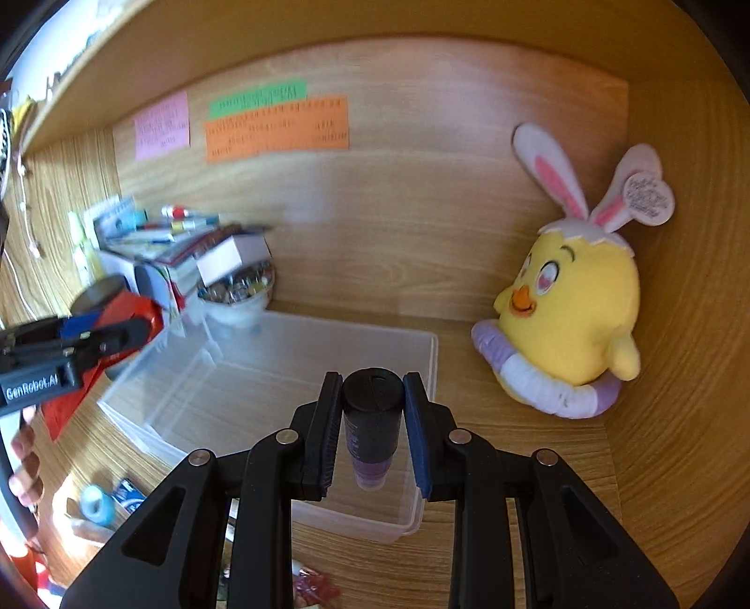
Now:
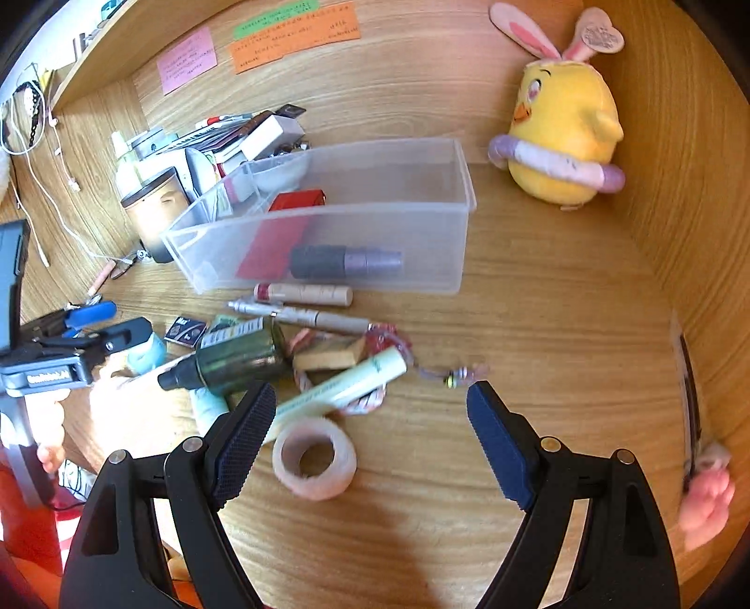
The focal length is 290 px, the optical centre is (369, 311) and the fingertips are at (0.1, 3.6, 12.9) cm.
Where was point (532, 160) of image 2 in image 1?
[518, 388]
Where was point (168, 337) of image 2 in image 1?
[115, 497]
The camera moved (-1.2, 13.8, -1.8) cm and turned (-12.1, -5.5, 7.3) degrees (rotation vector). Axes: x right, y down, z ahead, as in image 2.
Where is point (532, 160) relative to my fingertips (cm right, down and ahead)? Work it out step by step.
In image 1: (518, 388)
Lens distortion: too large to triangulate
Estimated depth ≈ 20.5 cm
Right of the camera ≈ 14.6 cm
Down from the camera ≈ -13.6 cm
Offset = (right, down, depth) − fingertips = (14.6, -13.6, 20.5) − (0.1, 3.6, 12.9) = (14.5, -17.2, 7.6) cm
Would the fingertips close on that exact spot? no
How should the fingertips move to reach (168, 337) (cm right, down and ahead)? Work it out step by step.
In image 1: (115, 497)
Lens distortion: too large to triangulate
Estimated depth ≈ 21.7 cm
Right of the camera ≈ -18.4 cm
Down from the camera ≈ 2.4 cm
Offset = (right, down, depth) − fingertips = (-18.4, 2.4, 21.7) − (0.1, 3.6, 12.9) = (-18.5, -1.2, 8.8) cm
Would the fingertips close on that exact spot? no
